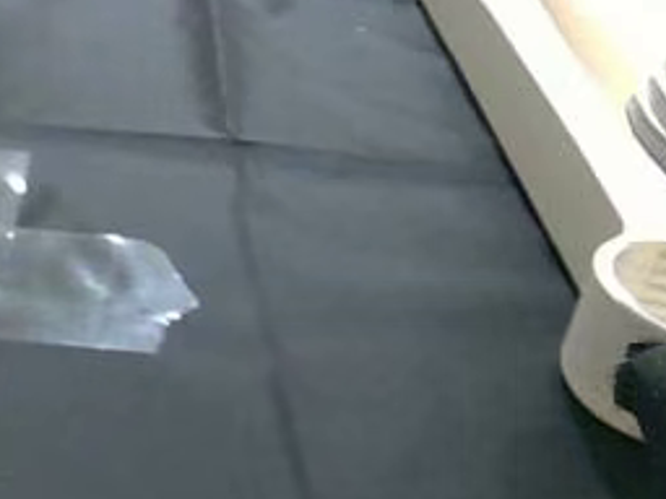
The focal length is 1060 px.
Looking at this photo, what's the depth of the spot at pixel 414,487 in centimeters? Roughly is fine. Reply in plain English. I'd estimate 27 cm.
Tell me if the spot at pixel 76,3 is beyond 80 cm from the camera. No.
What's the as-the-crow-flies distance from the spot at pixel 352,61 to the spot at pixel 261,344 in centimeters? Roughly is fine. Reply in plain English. It's about 24 cm.
